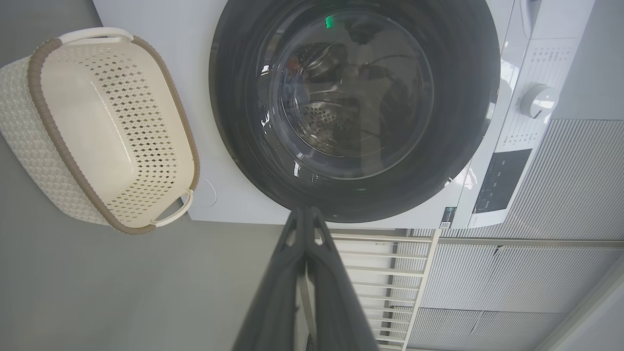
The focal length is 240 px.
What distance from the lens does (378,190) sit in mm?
463

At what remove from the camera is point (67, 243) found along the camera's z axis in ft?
1.196

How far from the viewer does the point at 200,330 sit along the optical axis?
0.700 m

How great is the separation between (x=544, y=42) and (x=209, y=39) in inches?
19.50

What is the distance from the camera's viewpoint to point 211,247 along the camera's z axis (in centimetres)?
77.4

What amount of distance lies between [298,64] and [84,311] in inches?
22.02

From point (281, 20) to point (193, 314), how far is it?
768 millimetres

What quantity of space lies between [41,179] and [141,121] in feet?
0.643

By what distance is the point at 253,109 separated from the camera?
420 millimetres

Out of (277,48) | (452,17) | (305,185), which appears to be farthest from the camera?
(305,185)

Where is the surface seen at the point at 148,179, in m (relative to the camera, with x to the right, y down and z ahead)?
(-0.332, 0.017, 0.485)

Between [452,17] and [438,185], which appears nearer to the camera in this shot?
[452,17]

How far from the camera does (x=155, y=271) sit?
543 mm

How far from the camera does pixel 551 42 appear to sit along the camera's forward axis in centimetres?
31.0

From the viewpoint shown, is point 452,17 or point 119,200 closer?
point 452,17

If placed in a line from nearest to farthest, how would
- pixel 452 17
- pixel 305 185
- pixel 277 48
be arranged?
1. pixel 452 17
2. pixel 277 48
3. pixel 305 185

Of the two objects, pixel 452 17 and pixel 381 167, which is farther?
pixel 381 167

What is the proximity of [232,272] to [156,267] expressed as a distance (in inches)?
15.62

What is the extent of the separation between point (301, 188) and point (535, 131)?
41.6 cm

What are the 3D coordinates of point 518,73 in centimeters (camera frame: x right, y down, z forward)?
(30.5, -14.4, 34.3)

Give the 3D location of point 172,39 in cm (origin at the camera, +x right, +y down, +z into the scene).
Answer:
(-23.5, -22.3, 39.8)

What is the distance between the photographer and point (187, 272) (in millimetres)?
655

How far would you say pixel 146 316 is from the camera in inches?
20.28
